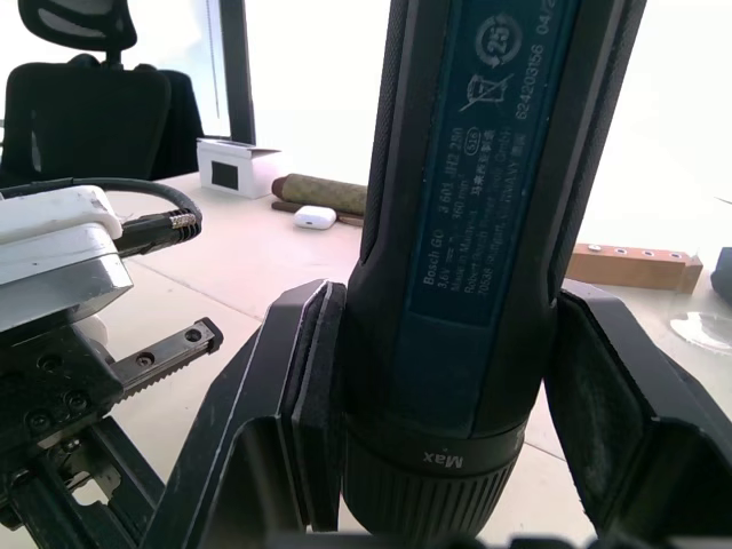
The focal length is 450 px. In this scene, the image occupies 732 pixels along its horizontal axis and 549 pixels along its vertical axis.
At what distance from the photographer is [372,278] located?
75 mm

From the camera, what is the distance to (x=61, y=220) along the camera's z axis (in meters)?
0.100

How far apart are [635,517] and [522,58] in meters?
0.066

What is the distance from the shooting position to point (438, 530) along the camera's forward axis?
0.090 metres

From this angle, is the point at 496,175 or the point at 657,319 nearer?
the point at 496,175

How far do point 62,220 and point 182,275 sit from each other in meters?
0.388

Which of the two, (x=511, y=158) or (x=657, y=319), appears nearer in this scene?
(x=511, y=158)

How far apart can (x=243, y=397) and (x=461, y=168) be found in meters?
0.044

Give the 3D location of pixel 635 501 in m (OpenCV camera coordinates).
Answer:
(0.038, 0.033, 0.062)

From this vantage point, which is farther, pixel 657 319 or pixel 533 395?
pixel 657 319

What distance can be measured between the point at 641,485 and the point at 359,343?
0.046m

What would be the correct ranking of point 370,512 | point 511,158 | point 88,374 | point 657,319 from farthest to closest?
point 657,319
point 88,374
point 370,512
point 511,158

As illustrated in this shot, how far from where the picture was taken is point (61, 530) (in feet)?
0.384

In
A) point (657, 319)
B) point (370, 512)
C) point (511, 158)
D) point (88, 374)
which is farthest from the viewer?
point (657, 319)

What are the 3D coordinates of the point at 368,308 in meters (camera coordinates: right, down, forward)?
(0.000, 0.006, 0.076)

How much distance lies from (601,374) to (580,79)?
0.139 ft

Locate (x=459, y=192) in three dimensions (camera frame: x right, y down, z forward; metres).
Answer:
(0.013, -0.011, 0.064)

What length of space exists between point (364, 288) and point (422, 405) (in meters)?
0.023

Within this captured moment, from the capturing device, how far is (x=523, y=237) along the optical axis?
2.58 inches

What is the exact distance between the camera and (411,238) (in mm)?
68

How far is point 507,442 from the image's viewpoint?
84 millimetres

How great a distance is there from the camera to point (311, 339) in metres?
0.073

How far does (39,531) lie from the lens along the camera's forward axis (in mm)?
116
